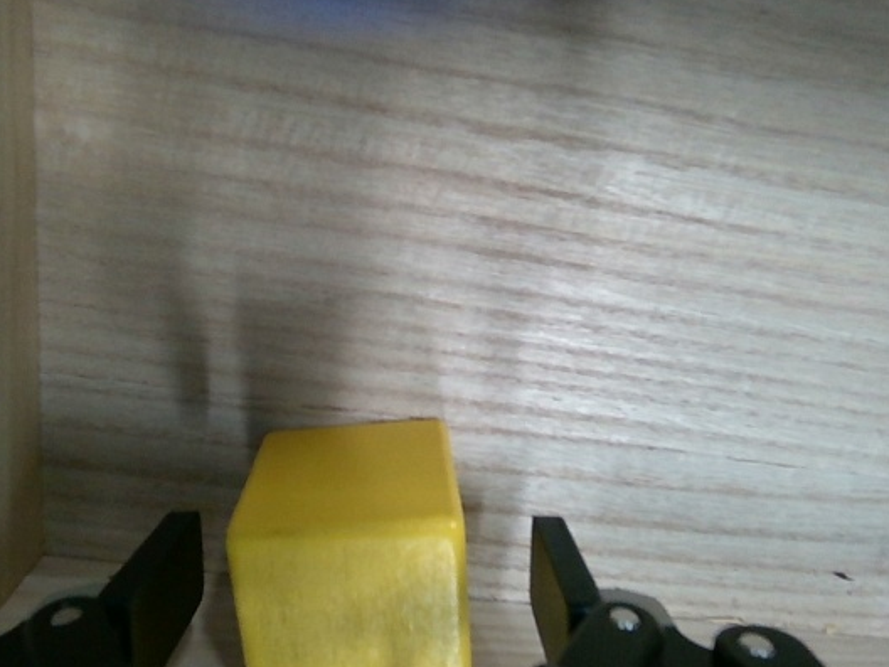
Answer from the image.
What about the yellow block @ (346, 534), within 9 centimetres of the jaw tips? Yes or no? yes
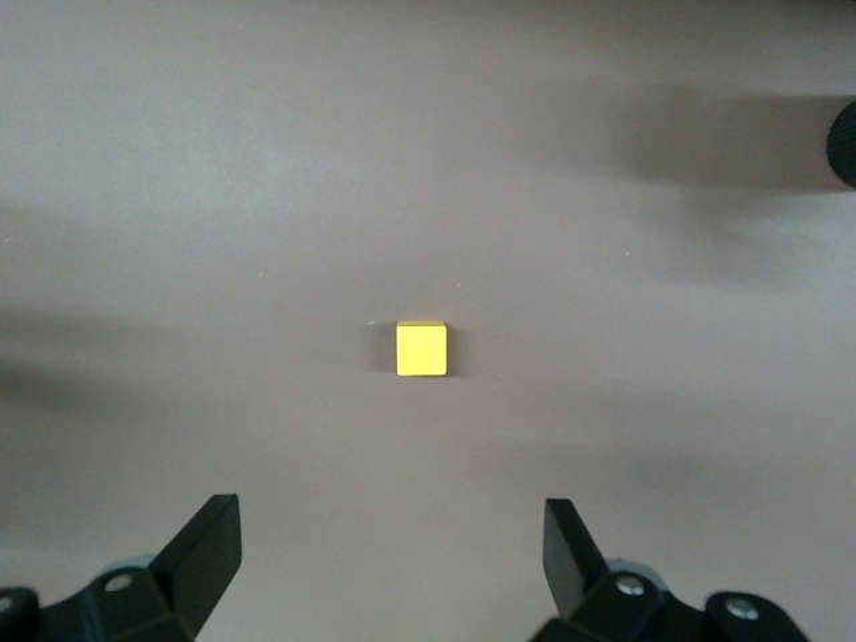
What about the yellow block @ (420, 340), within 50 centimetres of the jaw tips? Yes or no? yes
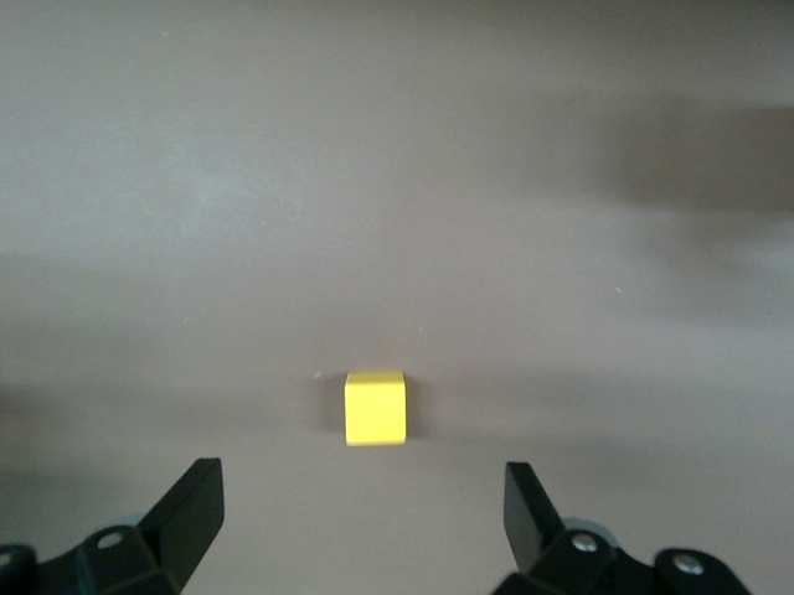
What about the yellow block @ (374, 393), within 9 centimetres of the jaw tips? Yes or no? no
